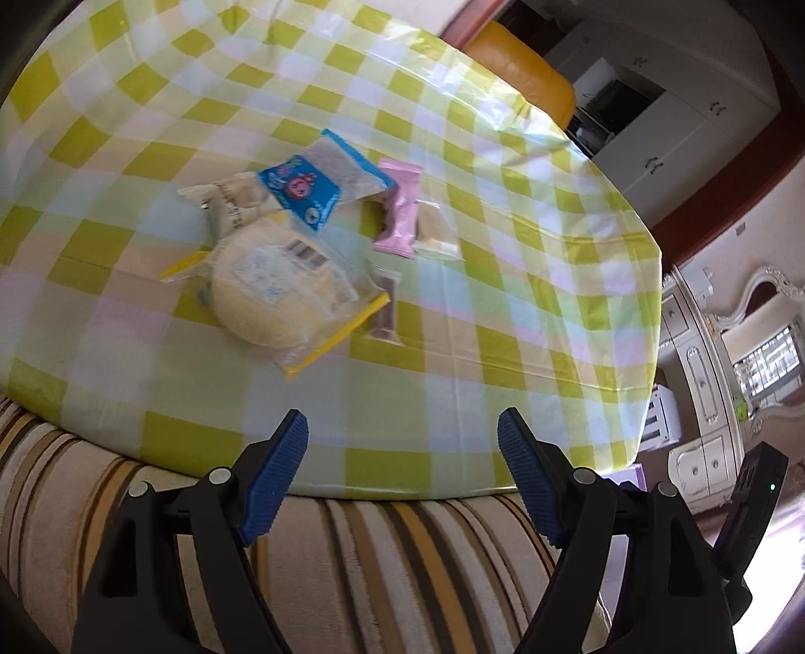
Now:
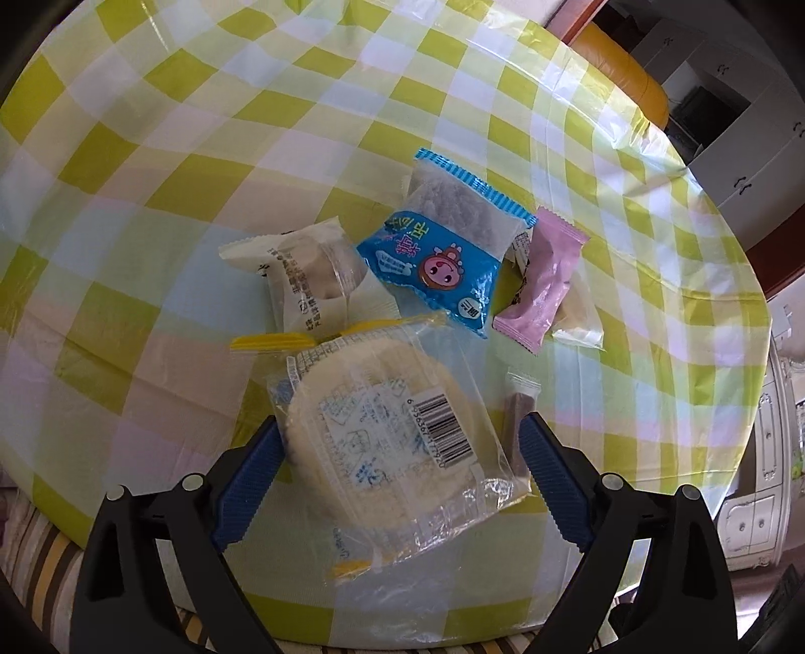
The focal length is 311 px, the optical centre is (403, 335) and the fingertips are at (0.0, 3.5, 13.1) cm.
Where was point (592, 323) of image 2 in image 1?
[447, 238]
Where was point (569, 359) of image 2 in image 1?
[433, 268]
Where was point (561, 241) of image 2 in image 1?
[403, 176]
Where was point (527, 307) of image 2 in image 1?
[392, 230]
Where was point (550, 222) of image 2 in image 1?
[394, 166]
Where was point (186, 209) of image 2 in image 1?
[152, 175]
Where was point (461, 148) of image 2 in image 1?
[350, 135]
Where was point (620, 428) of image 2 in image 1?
[494, 325]
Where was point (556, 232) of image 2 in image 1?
[398, 171]
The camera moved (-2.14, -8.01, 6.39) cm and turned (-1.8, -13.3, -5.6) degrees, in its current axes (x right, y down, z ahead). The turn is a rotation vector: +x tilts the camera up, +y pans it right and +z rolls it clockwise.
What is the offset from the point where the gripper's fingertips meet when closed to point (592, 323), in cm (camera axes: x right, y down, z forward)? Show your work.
Match in image 1: (447, 238)
Lens distortion: noticeable, but triangulation still works here
Without the rotation = (447, 238) rotated by (1.8, 13.3, 5.6) degrees = (536, 229)
Parallax in y = 229 − 323 = -94 px
Pixels from centre = 229 − 335 = -106 px
Depth = (focal length × move down − pixels from centre × move ahead) ÷ parallax = (311 × (-8.01) − (-106) × 6.39) ÷ (-94) = (-2491.11 − (-677.34)) ÷ (-94) = -1813.77 ÷ (-94) = 19.3 cm
Right of the camera ≈ 13.5 cm
Down from the camera ≈ -0.8 cm
From the fingertips = (right, down, depth) − fingertips = (13.5, -0.8, 19.3) − (0.0, 3.5, 13.1) = (13.5, -4.3, 6.2) cm
Between the fingers? no
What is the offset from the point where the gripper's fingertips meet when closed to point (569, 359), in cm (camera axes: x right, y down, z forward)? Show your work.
Match in image 1: (433, 268)
Lens distortion: noticeable, but triangulation still works here
Without the rotation = (433, 268) rotated by (1.8, 13.3, 5.6) degrees = (517, 261)
Parallax in y = 261 − 359 = -98 px
Pixels from centre = 261 − 335 = -74 px
Depth = (focal length × move down − pixels from centre × move ahead) ÷ parallax = (311 × (-8.01) − (-74) × 6.39) ÷ (-98) = (-2491.11 − (-472.86)) ÷ (-98) = -2018.25 ÷ (-98) = 20.6 cm
Right of the camera ≈ 12.3 cm
Down from the camera ≈ 1.8 cm
From the fingertips = (right, down, depth) − fingertips = (12.3, 1.8, 20.6) − (0.0, 3.5, 13.1) = (12.3, -1.7, 7.5) cm
Between the fingers? no
